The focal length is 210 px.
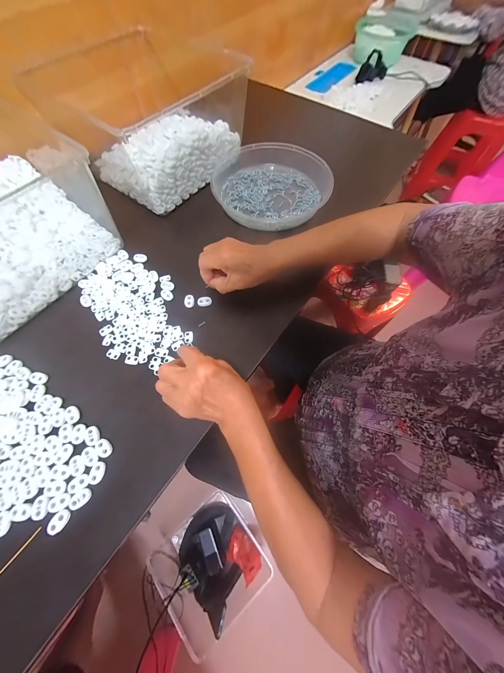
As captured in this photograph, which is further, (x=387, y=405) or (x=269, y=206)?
(x=269, y=206)

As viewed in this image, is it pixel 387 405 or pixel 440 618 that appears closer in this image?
pixel 440 618

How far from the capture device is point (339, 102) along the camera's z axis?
33.96 inches

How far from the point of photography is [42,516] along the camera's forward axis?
0.233 m

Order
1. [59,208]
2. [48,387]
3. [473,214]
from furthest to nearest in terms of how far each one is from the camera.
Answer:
[59,208] > [48,387] > [473,214]

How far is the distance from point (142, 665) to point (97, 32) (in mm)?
1494

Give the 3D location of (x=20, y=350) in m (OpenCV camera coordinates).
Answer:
(-0.338, 0.020, 0.313)

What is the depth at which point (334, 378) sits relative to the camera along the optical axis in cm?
36.3

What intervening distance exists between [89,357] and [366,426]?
384 millimetres

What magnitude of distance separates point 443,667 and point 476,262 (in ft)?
0.980

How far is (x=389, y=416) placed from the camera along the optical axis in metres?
0.238

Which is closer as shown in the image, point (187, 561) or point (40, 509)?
point (40, 509)

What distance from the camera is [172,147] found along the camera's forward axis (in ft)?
1.208

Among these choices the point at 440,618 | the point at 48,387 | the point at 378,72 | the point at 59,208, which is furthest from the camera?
the point at 378,72

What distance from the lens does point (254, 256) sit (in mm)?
289

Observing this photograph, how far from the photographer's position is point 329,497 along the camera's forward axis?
1.066ft

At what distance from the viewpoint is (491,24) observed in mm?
946

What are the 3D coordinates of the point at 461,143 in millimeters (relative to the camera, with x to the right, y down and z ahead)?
(1380, -1266, 1407)

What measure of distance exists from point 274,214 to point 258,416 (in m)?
0.383

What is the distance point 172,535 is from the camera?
2.713 ft

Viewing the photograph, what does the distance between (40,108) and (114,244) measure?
0.317 metres

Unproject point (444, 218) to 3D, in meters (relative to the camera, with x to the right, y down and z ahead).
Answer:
(0.215, -0.131, 0.239)

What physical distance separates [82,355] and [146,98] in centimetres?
68.6
